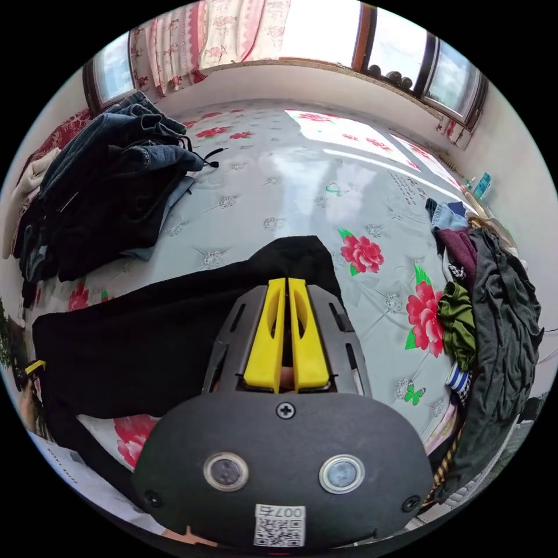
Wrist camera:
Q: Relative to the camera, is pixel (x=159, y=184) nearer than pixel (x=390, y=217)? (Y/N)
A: Y
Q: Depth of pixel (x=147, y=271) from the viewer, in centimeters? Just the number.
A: 22.9
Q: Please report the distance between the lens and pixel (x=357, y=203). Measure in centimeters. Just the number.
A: 29.9
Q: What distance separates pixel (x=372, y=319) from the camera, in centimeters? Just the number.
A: 20.8
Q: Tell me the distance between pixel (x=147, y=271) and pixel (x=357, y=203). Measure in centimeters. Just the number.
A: 42.7
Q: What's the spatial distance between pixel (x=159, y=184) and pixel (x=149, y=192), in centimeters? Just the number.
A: 2.7
